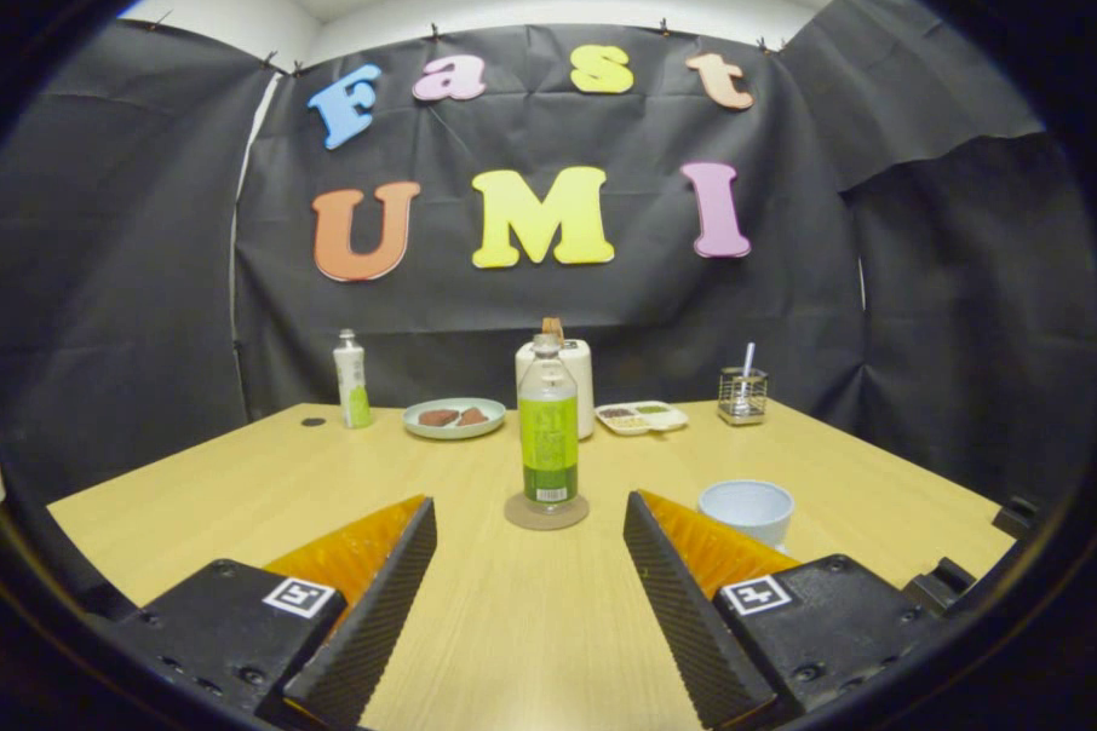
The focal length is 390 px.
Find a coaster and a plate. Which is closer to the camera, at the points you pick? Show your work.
Coaster: pixel (530, 519), depth ≈ 35.4 cm
Plate: pixel (455, 404), depth ≈ 83.0 cm
Compare the depths: 35.4 < 83.0
Answer: coaster
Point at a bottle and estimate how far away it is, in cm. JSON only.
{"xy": [547, 389], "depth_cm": 37.7}
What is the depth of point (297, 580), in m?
0.066
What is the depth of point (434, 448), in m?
0.593
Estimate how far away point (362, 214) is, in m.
0.900
